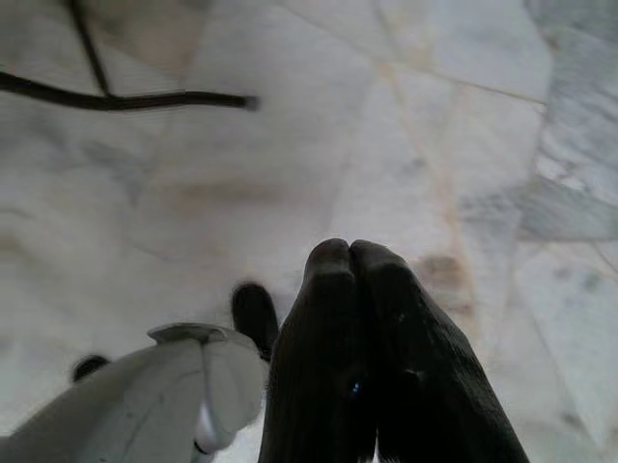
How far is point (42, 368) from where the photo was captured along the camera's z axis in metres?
0.646

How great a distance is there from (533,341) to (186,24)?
93.6cm

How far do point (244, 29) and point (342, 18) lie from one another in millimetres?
212

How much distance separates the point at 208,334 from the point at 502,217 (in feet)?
1.893

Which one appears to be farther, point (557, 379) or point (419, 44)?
point (419, 44)

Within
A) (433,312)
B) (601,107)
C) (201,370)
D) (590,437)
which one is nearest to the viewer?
(433,312)

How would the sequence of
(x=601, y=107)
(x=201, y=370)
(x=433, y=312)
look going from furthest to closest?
1. (x=601, y=107)
2. (x=201, y=370)
3. (x=433, y=312)

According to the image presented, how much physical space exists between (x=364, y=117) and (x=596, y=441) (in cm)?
68.1

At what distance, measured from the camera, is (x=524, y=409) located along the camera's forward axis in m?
0.654

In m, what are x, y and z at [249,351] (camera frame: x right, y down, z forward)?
(-0.059, 0.120, 0.374)

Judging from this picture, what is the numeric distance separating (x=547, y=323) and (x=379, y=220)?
0.340 meters

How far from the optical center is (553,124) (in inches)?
28.59

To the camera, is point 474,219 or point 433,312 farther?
point 474,219

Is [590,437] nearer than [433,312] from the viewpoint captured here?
No

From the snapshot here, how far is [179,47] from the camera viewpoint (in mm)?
833

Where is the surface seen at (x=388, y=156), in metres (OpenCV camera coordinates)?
(0.142, -0.127, 0.703)

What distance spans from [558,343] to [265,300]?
1.675ft

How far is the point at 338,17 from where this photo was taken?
2.545 ft

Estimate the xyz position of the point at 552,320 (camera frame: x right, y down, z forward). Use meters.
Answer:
(0.421, 0.163, 0.672)

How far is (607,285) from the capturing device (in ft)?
2.232

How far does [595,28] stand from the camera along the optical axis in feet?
2.608

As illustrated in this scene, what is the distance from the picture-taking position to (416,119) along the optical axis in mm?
716

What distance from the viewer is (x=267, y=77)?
30.59 inches
